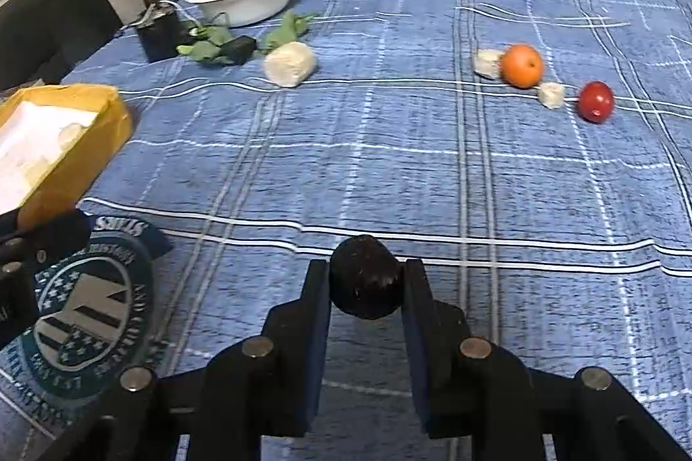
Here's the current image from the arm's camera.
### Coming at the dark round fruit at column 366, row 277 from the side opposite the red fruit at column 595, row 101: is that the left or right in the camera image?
left

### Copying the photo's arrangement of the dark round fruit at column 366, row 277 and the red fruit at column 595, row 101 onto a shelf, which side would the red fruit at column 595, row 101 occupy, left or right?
right

